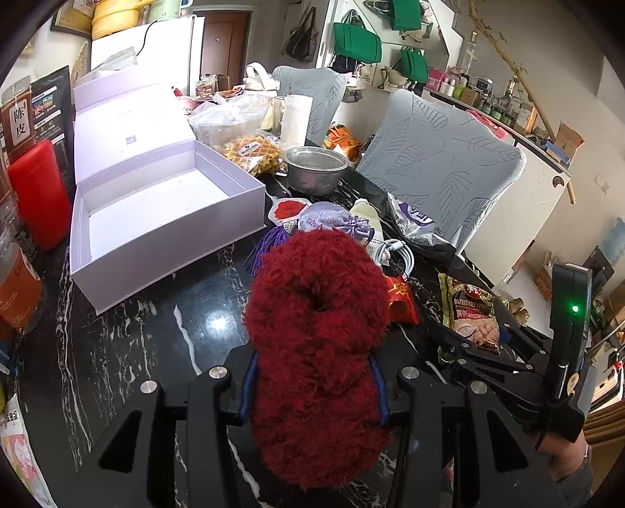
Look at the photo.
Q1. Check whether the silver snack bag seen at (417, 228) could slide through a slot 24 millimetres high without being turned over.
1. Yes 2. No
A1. 2

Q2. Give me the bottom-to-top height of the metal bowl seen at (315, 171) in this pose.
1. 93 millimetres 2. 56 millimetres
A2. 2

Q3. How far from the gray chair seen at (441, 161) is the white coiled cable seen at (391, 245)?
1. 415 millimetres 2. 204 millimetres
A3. 1

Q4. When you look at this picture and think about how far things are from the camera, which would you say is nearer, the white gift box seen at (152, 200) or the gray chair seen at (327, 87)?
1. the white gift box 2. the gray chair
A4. 1

